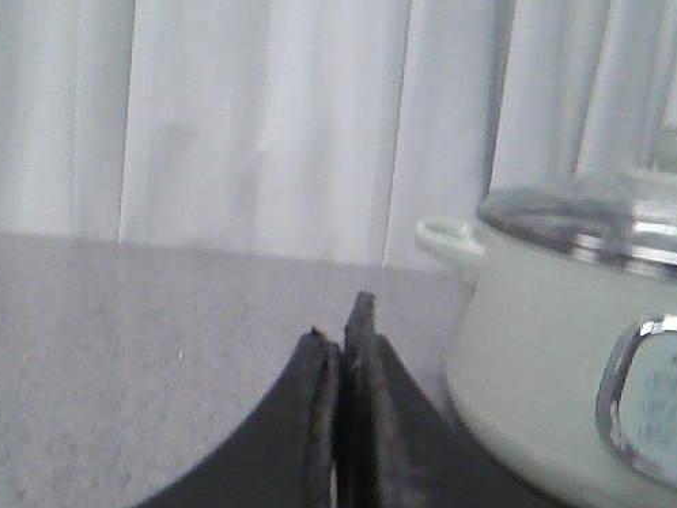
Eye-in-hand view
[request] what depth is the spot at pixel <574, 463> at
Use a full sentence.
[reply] Relative to the camera, the spot at pixel <574, 463> sits at a depth of 32.4 centimeters.
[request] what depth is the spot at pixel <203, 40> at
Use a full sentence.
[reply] Relative to the camera, the spot at pixel <203, 40> sits at a depth of 73.8 centimeters.
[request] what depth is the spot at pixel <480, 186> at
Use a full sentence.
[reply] Relative to the camera, the spot at pixel <480, 186> sits at a depth of 78.8 centimeters.
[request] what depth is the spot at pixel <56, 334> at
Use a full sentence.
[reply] Relative to the camera, the spot at pixel <56, 334> sits at a depth of 51.5 centimeters.
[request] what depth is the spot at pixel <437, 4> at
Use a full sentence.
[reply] Relative to the camera, the spot at pixel <437, 4> sits at a depth of 72.4 centimeters.
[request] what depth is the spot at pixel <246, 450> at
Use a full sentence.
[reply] Relative to the camera, the spot at pixel <246, 450> sits at a depth of 8.1 centimeters.
